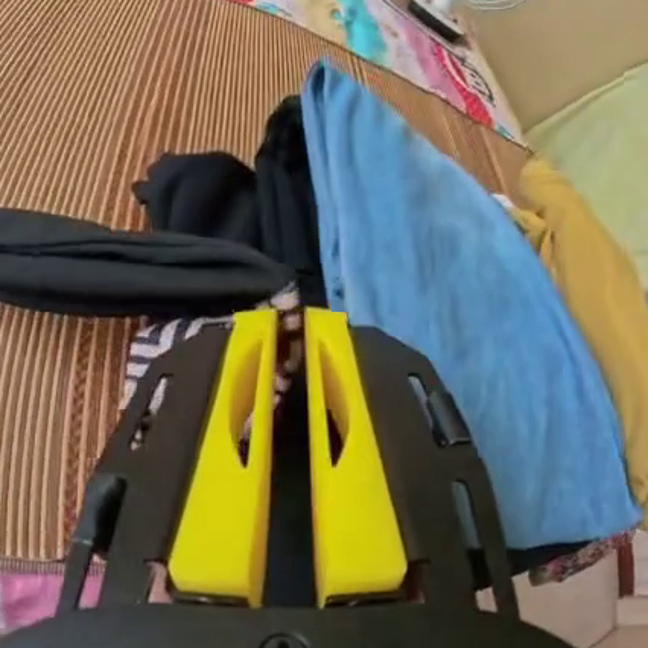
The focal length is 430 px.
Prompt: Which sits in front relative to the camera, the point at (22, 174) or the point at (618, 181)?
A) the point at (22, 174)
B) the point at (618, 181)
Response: A) the point at (22, 174)

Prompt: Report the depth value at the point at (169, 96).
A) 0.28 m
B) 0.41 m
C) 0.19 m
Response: B) 0.41 m

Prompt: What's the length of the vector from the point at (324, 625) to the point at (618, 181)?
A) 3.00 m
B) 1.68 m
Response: B) 1.68 m

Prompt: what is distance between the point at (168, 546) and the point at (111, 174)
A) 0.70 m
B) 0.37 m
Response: B) 0.37 m

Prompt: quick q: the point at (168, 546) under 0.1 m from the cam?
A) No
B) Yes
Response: B) Yes

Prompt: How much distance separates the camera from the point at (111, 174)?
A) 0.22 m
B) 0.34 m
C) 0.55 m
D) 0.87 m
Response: B) 0.34 m

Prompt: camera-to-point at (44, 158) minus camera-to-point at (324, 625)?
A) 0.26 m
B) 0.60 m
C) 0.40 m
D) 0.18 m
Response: A) 0.26 m

